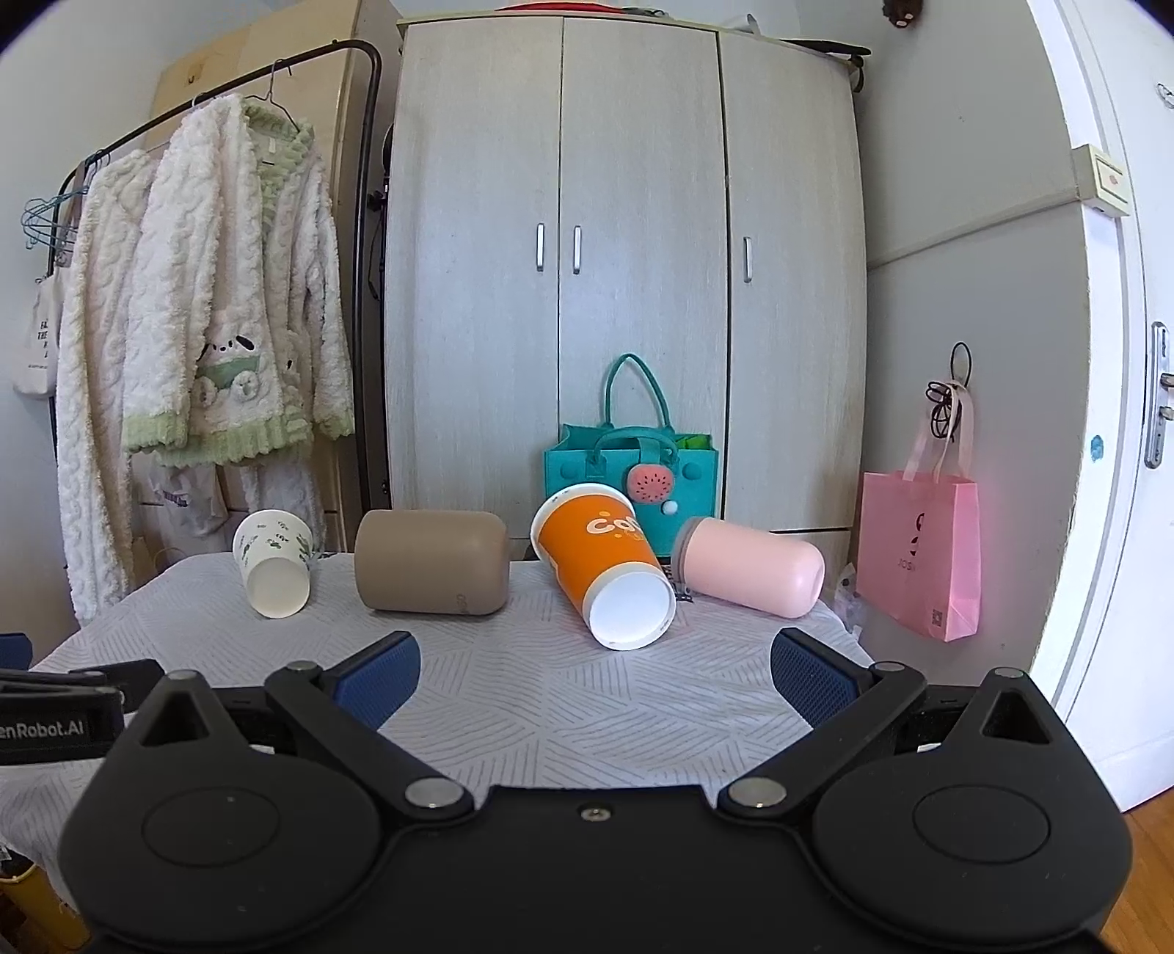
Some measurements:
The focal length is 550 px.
Question: Is the width of the pink cup at (764, 571) smaller than 10 cm? (yes/no)
Answer: yes

Question: For the orange cup at (585, 531), the stationary target, which direction must the pink cup at (764, 571) be moved horizontally in the image?
Answer: left

Question: Please say whether the pink paper bag at (919, 568) appears left or right of the teal bag at (588, 455) in the photo.
Answer: right

Question: Look at the teal bag at (588, 455). Is the orange cup at (585, 531) closer to the camera than that, or farther?
Answer: closer

Question: Is the orange cup at (585, 531) narrow enough for a 3 cm grip? (yes/no)
Answer: no

Question: Answer farther or closer: relative to the camera, which way must the pink cup at (764, 571) move to reach the pink paper bag at (919, 568)?
Answer: farther

